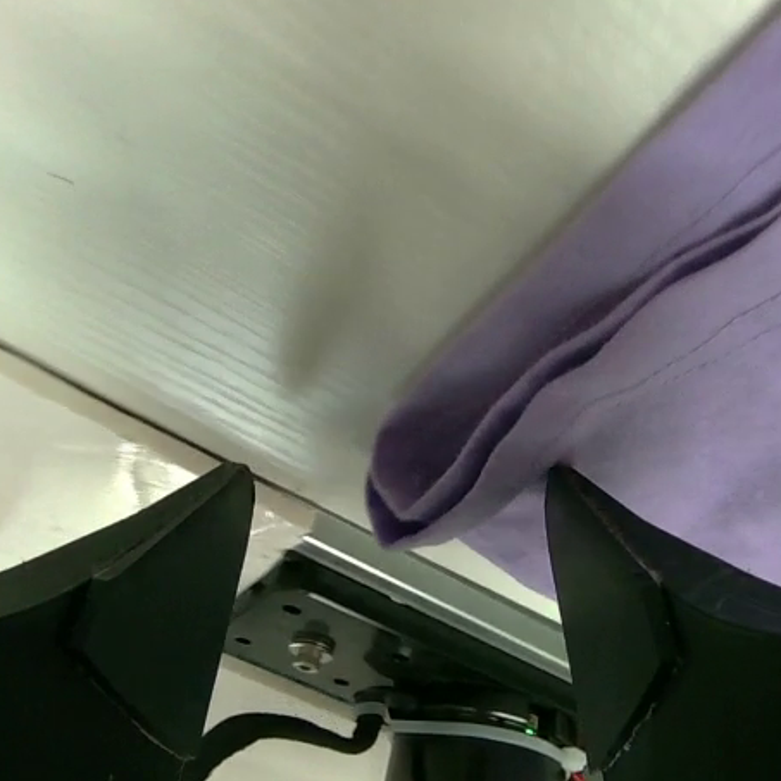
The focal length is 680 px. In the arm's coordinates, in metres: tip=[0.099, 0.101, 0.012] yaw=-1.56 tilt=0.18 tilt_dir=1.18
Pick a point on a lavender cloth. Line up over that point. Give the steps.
Lavender cloth: at (745, 345)
Spot straight below the gripper: (396, 477)
Error right in the image ≈ 0.060 m
Error up in the image ≈ 0.044 m
Image right, in the arm's axes = (cos(yaw), sin(yaw)) = (cos(-1.56), sin(-1.56)) = (0.011, -1.000)
Image up, in the arm's axes = (-sin(yaw), cos(yaw)) = (1.000, 0.011)
Move = error right * image right + error up * image up = 0.060 * (0.011, -1.000) + 0.044 * (1.000, 0.011) = (0.045, -0.060) m
New position = tip + move = (0.099, 0.101) + (0.045, -0.060) = (0.144, 0.041) m
Distance to move = sqrt(0.045^2 + (-0.060)^2) = 0.075 m
Lined up before the move (within 0.02 m)? 0.075 >= 0.02, so no
